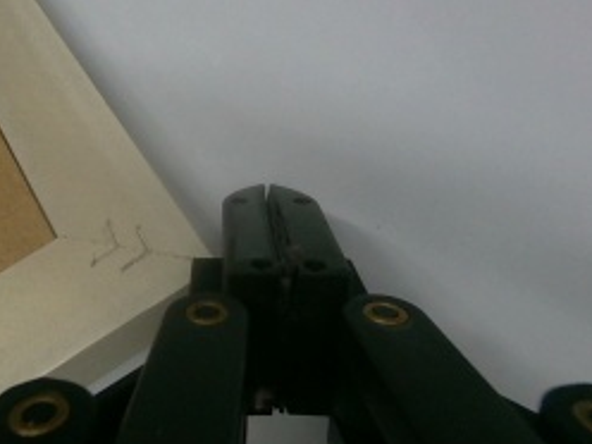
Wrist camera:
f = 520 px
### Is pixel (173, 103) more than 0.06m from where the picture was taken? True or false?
True.

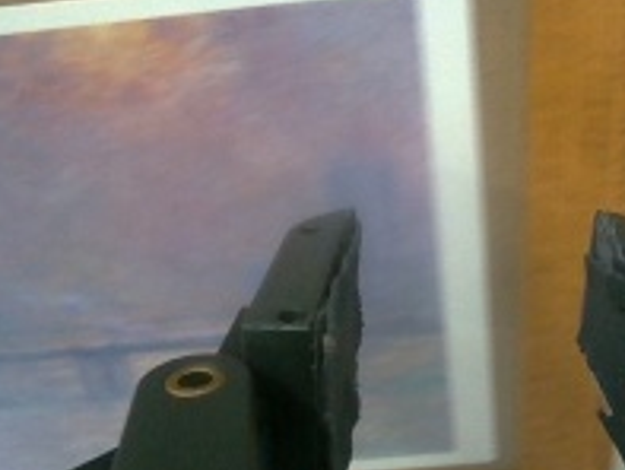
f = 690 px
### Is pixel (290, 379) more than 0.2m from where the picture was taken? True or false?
False.

